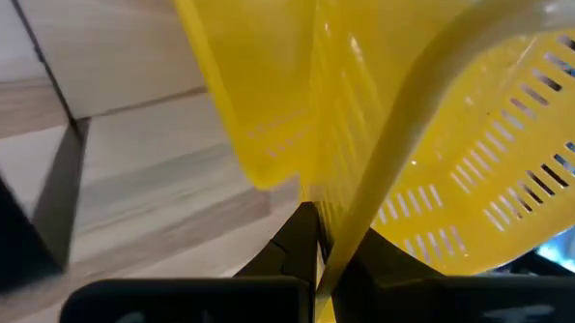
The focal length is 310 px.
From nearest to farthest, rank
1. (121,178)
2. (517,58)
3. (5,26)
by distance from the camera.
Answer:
(5,26)
(517,58)
(121,178)

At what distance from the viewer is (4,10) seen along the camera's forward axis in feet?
0.563

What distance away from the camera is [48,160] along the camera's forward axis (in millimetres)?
206

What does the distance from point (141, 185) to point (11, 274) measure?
0.102m

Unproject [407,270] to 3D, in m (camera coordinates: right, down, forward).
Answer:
(0.023, 0.021, 0.061)

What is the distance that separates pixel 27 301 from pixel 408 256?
0.280m

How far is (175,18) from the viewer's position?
0.704ft

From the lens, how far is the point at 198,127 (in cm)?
25.0

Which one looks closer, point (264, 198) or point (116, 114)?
point (116, 114)

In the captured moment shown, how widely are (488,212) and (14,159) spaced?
32.3 centimetres

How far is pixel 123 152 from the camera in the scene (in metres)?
0.228

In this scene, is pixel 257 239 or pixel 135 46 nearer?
pixel 135 46

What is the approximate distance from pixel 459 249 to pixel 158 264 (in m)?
0.241

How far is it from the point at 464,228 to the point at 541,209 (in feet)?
0.159

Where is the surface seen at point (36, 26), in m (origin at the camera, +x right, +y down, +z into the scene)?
(-0.146, -0.078, 0.180)

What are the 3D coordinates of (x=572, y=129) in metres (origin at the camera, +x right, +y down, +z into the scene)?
(0.169, -0.019, 0.184)

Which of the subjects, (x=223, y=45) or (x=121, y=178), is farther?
(x=121, y=178)

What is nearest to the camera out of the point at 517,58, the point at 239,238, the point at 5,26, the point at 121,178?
the point at 5,26

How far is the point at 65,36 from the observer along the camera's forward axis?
0.188 meters

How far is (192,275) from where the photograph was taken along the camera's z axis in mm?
291

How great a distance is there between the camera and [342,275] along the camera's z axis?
3.02 inches

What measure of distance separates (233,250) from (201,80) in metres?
0.165

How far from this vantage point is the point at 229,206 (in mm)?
289
